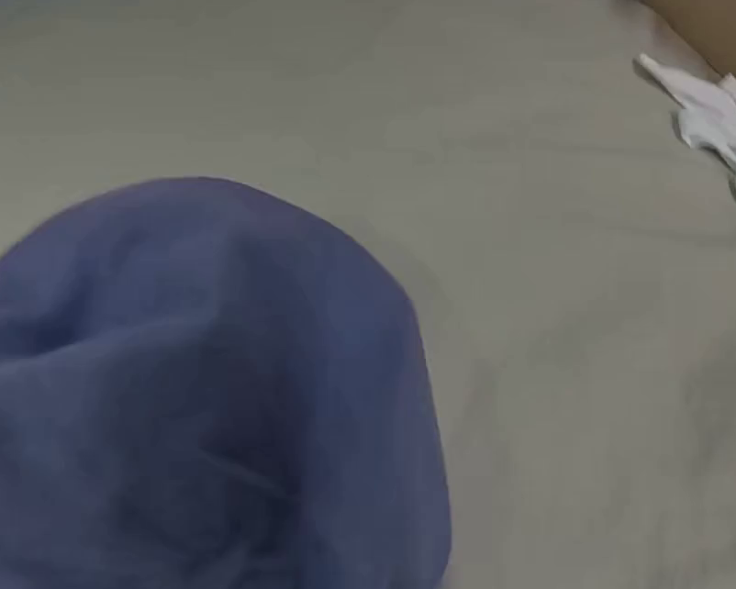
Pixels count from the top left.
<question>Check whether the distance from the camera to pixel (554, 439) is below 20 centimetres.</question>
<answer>Yes.</answer>
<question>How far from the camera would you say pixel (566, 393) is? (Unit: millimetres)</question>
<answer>152 millimetres.</answer>
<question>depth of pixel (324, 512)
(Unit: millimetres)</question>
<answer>118 millimetres.</answer>
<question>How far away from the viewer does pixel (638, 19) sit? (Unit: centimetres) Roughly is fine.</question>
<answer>52 centimetres.</answer>
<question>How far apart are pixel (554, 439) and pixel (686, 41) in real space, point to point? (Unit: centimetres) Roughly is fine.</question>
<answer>59 centimetres.</answer>
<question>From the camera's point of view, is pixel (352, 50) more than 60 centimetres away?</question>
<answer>No.</answer>
